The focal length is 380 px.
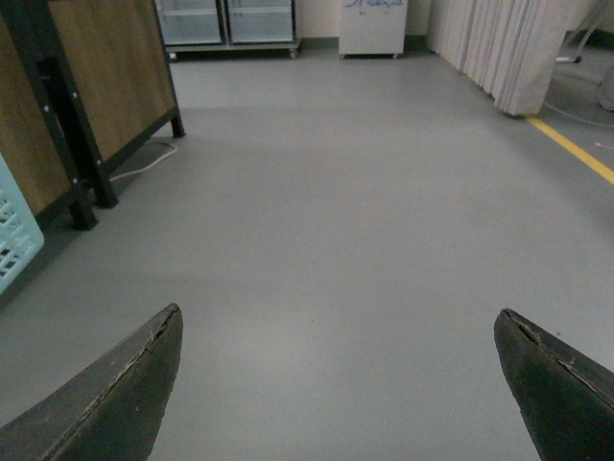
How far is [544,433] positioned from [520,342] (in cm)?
1.9

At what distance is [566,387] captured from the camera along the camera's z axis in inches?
2.96

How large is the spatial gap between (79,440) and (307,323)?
0.75 metres

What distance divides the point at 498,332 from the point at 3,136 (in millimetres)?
1055

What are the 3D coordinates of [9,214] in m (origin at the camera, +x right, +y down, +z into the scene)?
(-0.590, -0.040, 0.749)

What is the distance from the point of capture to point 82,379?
71 millimetres

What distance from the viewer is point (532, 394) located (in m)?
0.09

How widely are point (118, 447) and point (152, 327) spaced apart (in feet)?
0.08

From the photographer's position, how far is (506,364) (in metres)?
0.10

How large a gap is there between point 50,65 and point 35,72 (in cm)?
7.2

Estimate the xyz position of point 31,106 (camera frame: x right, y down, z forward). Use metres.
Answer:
(-0.673, -0.314, 0.921)

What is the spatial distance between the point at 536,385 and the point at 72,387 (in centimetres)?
9.4

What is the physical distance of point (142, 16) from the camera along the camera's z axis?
142.0cm

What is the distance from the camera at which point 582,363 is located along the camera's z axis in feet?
0.25

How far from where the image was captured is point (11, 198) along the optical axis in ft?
2.44

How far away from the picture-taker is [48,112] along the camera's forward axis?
3.196ft

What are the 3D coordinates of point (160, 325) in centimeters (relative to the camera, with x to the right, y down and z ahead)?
(-3.3, 2.1, 8.7)

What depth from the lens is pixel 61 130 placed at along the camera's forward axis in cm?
107.3
